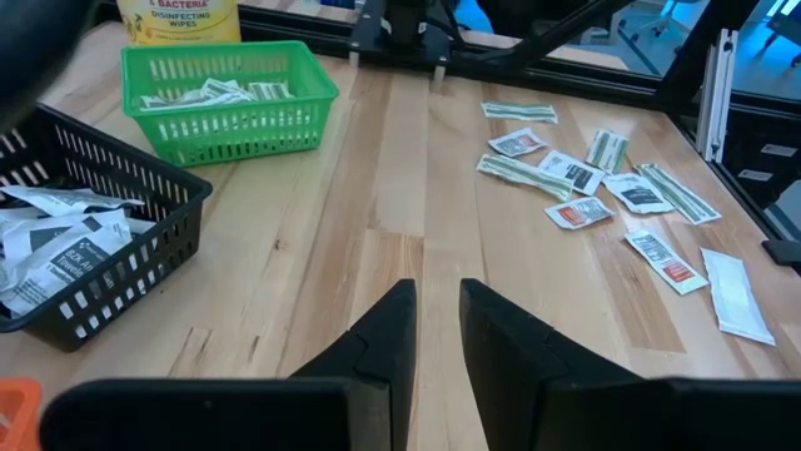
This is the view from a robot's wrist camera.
Which way must the camera pan, right or left, for the orange bin seen at column 20, row 390 to leave the frame without ever passing the middle?
Right.
If the gripper moved left, as seen from its wrist camera, would that carry it toward the thin white packet seen at column 63, row 202?
Yes.
Which direction, right or left, is a sideways-moving arm going if it passes over the white printed packet seen at column 666, row 262 before the thin white packet seen at column 63, row 202?
Left.
